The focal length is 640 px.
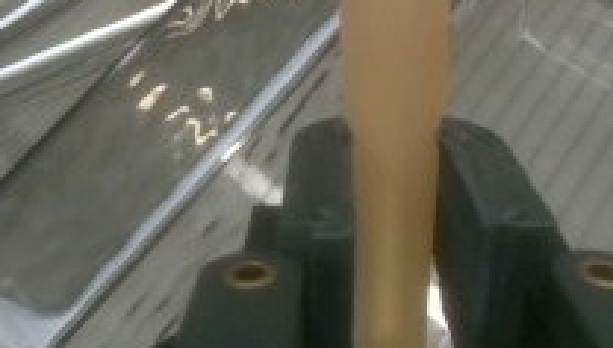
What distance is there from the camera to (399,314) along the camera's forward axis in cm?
9.0

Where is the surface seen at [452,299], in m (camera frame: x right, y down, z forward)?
(0.019, 0.016, 0.084)

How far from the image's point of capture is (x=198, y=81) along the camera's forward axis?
23.8cm

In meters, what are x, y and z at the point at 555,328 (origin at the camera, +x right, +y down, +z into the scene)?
(0.026, 0.016, 0.067)

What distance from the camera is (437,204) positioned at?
91 mm

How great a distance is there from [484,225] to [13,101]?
0.908 ft

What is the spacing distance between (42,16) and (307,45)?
0.448 ft

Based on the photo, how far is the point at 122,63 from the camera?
0.202m

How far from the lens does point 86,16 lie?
0.316 meters

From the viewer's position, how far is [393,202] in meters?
0.089

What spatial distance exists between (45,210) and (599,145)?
203 mm

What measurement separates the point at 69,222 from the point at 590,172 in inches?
7.53

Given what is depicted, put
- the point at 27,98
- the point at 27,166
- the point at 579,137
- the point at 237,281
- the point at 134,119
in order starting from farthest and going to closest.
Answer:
1. the point at 27,98
2. the point at 579,137
3. the point at 134,119
4. the point at 27,166
5. the point at 237,281

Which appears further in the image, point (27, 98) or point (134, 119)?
point (27, 98)

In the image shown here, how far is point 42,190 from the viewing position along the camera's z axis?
0.666ft

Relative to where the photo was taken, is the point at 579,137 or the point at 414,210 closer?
the point at 414,210

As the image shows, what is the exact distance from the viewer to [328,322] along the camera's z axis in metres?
0.072

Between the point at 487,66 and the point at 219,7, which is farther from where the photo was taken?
the point at 487,66

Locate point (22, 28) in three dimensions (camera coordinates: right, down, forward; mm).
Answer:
(-139, -72, 315)

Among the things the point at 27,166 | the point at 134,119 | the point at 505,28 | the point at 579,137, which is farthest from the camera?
the point at 505,28

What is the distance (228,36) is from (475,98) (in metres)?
0.104

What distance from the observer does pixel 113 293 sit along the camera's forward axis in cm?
17.0

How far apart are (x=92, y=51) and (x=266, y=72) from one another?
0.090 metres
